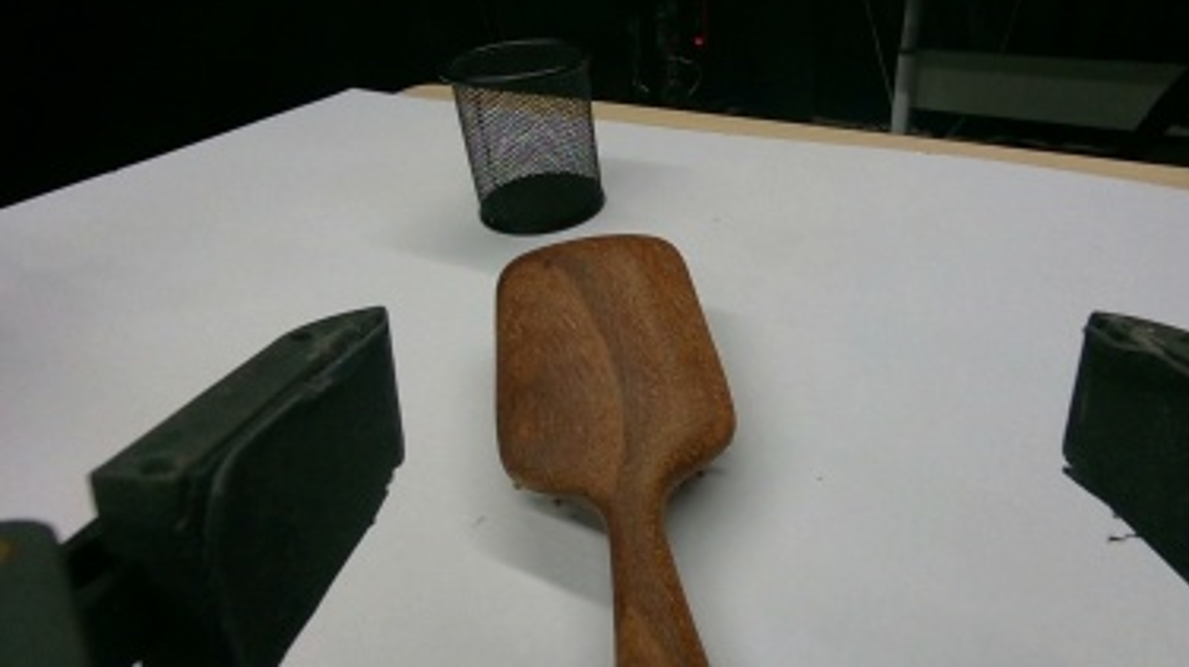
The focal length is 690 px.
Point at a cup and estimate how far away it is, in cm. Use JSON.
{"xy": [520, 80], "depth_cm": 37.2}
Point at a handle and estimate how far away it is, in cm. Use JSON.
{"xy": [668, 618], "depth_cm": 17.9}
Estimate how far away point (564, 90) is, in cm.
38.9
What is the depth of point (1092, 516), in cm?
22.8
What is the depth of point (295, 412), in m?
0.067
